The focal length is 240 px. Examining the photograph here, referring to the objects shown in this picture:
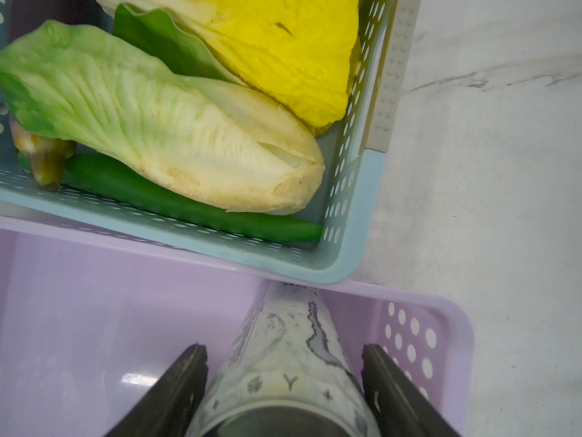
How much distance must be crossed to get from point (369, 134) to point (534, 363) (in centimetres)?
22.3

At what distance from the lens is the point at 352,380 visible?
2.83 inches

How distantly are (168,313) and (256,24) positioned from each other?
199 millimetres

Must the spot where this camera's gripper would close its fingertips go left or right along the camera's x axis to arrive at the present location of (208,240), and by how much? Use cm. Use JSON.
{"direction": "left", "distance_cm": 4.1}

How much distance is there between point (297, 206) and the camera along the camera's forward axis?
14.6cm

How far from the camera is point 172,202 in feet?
0.534

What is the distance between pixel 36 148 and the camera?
0.150 m

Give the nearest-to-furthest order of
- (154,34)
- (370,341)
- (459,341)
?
1. (459,341)
2. (154,34)
3. (370,341)

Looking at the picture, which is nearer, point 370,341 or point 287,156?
point 287,156

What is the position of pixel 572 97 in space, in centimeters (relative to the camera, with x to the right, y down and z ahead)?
(23.0, -9.2, 20.5)

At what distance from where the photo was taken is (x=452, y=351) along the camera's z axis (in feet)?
0.384

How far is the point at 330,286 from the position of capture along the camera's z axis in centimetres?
12.0

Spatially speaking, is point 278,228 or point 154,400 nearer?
point 154,400

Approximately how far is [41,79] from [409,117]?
23.8 centimetres

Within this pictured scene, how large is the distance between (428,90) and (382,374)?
21.1 cm

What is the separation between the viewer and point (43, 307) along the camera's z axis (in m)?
0.201

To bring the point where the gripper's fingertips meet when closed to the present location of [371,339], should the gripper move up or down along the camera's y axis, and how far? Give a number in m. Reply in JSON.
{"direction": "down", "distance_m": 0.039}

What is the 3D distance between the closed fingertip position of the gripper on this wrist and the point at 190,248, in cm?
6.6

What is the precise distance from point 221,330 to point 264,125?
0.152 m

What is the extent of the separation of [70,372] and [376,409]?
0.815ft

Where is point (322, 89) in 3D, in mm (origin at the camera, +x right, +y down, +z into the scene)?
(15, -60, 122)

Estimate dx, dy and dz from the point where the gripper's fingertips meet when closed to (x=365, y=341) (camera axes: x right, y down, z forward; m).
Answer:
(0.060, 0.040, 0.100)

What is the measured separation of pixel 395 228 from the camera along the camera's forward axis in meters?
0.201

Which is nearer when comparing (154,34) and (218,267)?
(218,267)

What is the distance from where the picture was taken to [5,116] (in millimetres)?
194

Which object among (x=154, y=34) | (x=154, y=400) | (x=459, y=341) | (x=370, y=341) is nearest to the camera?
(x=154, y=400)

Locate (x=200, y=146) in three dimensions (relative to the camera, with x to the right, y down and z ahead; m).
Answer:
(-0.048, -0.035, 0.127)
